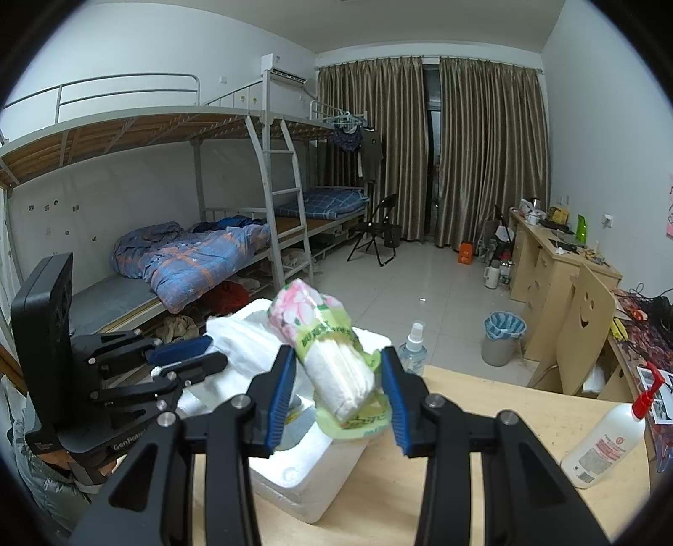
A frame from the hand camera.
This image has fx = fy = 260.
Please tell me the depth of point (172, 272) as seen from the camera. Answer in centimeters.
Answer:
112
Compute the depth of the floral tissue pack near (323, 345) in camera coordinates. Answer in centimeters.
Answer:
10
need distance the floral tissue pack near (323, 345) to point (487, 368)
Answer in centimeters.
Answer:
161
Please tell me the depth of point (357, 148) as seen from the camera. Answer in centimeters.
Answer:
273
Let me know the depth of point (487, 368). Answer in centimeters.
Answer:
133
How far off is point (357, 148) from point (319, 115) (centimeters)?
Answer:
120
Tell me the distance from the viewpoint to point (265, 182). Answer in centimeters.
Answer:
153
